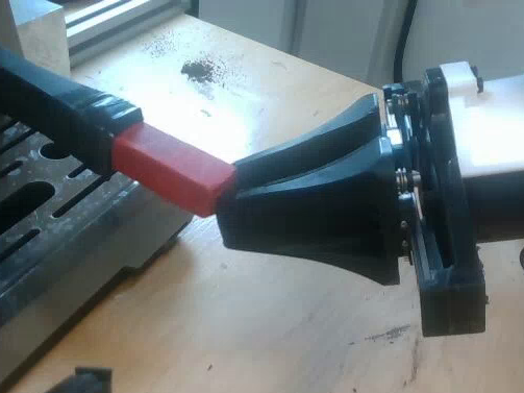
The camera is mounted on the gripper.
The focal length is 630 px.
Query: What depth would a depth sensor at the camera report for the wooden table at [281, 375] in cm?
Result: 37.1
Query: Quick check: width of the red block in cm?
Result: 2.4
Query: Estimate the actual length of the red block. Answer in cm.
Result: 4.9
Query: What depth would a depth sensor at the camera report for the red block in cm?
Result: 24.7
